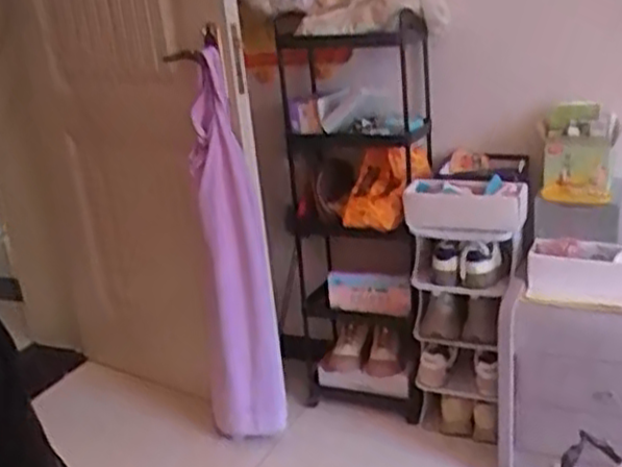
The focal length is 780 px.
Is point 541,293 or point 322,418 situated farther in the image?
point 322,418

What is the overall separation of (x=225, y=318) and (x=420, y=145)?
610 mm

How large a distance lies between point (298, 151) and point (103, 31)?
559 millimetres

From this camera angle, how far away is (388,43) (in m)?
1.71

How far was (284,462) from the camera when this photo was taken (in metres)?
1.85

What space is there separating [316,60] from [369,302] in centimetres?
61.8

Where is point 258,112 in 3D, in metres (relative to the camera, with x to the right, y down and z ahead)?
(-0.125, -0.292, 1.886)

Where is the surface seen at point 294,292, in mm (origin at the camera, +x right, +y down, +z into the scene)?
(-44, 157, 2084)

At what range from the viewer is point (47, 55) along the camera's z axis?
2.06m

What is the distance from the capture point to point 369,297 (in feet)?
6.52

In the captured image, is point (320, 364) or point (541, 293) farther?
point (320, 364)

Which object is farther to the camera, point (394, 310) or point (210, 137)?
point (394, 310)

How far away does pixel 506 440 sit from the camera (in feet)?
5.83

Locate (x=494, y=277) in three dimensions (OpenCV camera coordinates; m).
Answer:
(0.417, 0.101, 1.758)

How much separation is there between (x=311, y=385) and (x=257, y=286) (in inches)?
17.54

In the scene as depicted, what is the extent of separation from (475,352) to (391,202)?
399 mm

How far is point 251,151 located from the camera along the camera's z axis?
1805 millimetres

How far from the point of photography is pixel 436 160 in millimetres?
1873

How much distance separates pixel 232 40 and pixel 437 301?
2.473ft

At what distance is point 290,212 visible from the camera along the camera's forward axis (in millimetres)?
2038

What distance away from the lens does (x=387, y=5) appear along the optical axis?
167.5 centimetres
